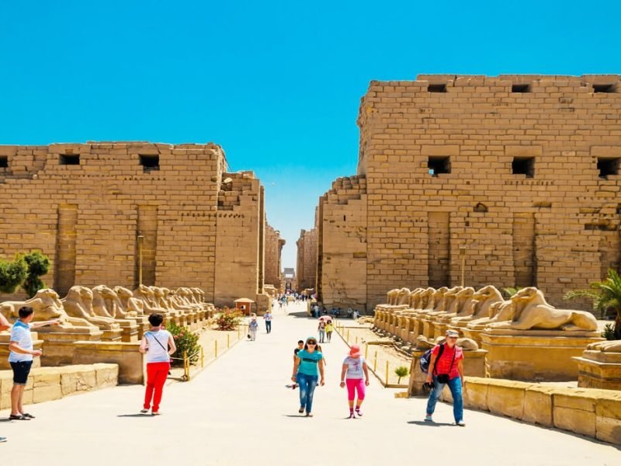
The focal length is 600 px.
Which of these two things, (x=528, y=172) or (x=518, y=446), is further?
(x=528, y=172)

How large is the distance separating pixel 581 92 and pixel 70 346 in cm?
2639

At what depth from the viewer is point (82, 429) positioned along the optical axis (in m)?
5.42

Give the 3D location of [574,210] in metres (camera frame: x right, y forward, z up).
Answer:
(12.30, 27.98, 1.07)

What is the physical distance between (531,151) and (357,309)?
1097 centimetres

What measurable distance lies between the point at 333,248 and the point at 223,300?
5.81 m

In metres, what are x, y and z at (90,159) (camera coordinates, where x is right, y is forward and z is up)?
(-10.80, 29.01, 3.60)

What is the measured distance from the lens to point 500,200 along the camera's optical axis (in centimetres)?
2790

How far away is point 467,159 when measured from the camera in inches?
1102

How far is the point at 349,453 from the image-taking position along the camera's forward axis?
4.80 metres

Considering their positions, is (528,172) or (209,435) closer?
(209,435)

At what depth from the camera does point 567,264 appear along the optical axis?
91.1 feet

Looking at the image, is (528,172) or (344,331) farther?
(528,172)

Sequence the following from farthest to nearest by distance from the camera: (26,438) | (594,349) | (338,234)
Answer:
(338,234)
(594,349)
(26,438)

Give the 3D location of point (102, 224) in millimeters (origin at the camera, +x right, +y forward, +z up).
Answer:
(-10139, 28775, 434)

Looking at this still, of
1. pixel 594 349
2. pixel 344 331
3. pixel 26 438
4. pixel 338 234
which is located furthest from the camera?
pixel 338 234

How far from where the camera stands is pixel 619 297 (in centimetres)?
1803

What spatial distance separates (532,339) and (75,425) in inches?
298

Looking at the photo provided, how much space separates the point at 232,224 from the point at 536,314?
1973 cm

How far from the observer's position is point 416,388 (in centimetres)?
889

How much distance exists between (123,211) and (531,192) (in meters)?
19.4

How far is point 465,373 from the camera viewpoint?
8930 millimetres

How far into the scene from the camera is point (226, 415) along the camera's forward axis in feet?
21.7
